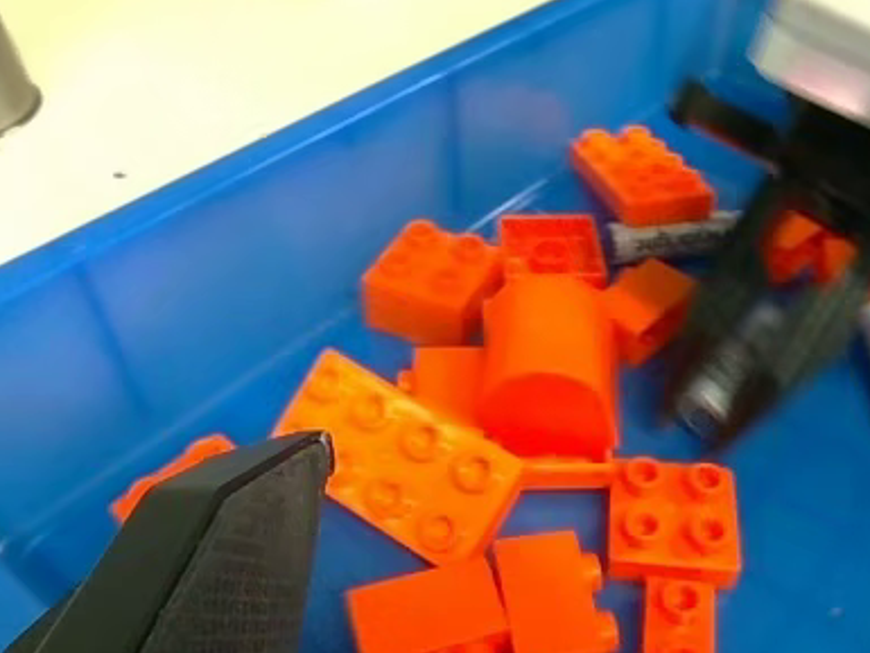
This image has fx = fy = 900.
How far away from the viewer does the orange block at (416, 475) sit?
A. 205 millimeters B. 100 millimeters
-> A. 205 millimeters
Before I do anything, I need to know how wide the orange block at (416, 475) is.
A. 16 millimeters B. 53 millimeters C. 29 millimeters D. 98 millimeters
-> C. 29 millimeters
